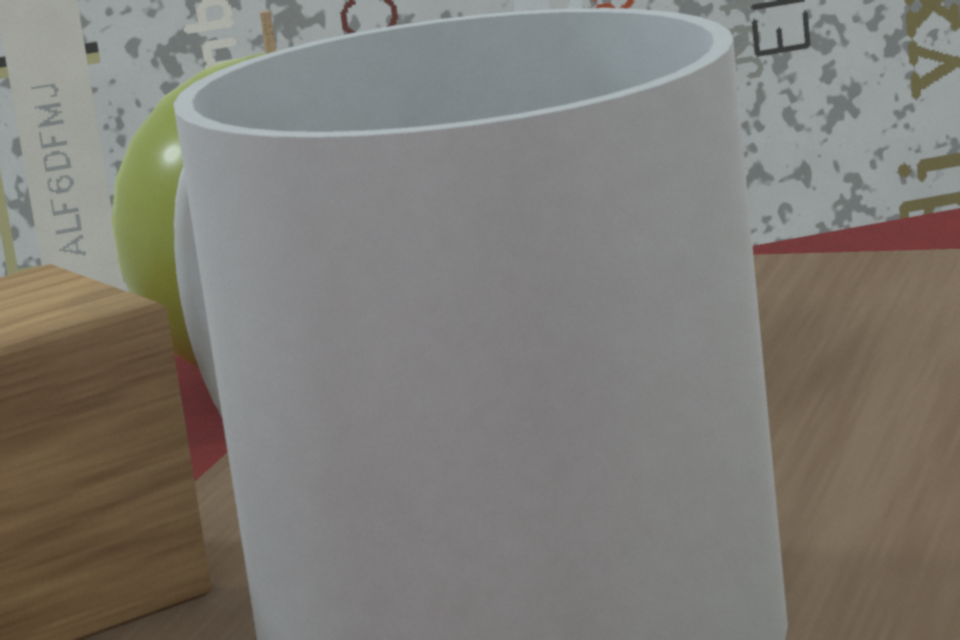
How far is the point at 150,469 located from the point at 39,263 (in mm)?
430

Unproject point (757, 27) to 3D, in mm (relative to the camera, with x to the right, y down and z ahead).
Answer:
(99, -104, 938)

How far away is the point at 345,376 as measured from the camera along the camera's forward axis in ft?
1.309

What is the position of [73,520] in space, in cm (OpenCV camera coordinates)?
(-7.3, 3.6, 47.4)

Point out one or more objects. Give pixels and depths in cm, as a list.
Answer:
- mug (486, 330): 39.2 cm

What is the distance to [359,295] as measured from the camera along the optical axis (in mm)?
394

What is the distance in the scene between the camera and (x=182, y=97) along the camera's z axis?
0.429m

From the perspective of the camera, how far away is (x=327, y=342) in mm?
399

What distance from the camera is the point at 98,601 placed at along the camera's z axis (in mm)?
480

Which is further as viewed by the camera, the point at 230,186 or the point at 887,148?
the point at 887,148

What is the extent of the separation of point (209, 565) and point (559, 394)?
135 millimetres

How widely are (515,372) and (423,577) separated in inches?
1.44

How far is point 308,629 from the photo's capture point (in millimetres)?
421

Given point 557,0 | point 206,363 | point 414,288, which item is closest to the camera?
point 414,288

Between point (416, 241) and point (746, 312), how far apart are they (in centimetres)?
6.3

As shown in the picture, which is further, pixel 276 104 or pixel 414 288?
pixel 276 104

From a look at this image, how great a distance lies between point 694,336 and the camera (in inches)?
16.03

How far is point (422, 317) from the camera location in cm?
39.2
